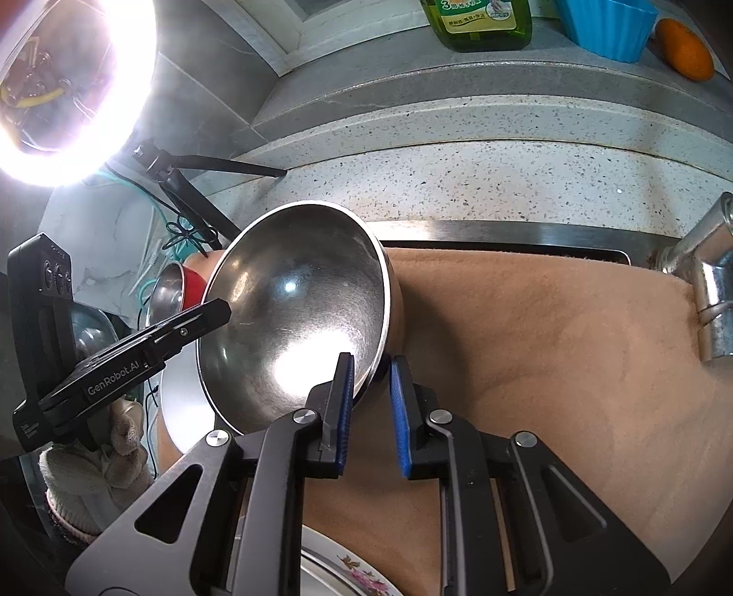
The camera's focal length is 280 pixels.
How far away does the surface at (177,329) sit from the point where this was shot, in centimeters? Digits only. 13.8
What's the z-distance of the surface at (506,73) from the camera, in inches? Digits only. 6.3
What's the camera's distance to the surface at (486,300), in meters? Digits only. 0.167
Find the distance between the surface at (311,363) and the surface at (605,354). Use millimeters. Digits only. 186
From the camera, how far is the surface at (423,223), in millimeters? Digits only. 237
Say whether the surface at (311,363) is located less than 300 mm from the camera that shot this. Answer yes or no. yes
